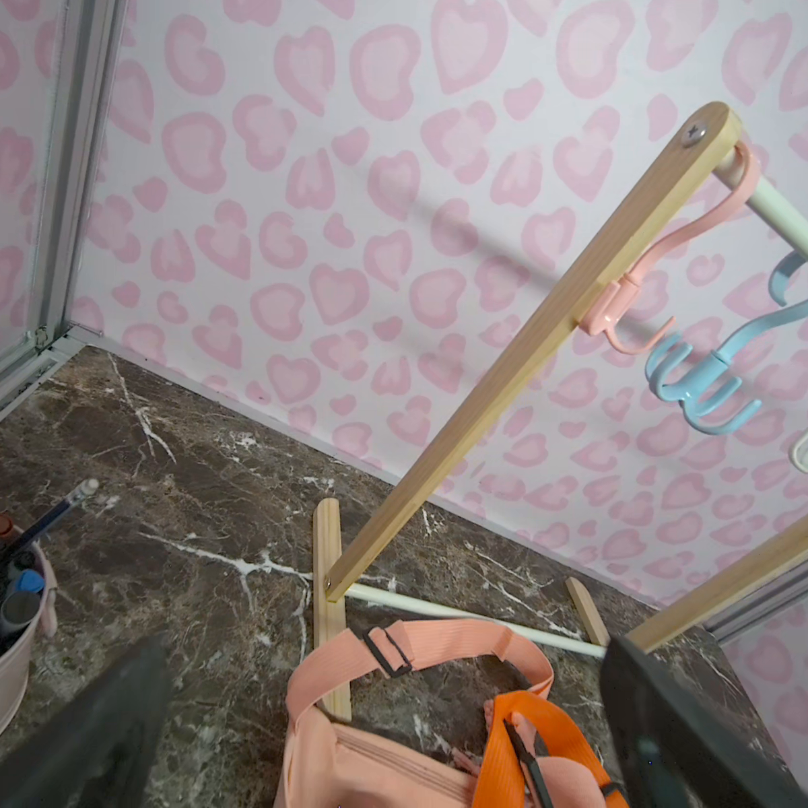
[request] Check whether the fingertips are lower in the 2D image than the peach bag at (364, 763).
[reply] no
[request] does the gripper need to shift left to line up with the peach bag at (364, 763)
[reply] yes
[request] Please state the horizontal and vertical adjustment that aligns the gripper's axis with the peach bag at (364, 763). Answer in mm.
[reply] 13mm to the left, 296mm down
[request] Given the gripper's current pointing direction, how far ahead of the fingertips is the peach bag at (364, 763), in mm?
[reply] 129mm
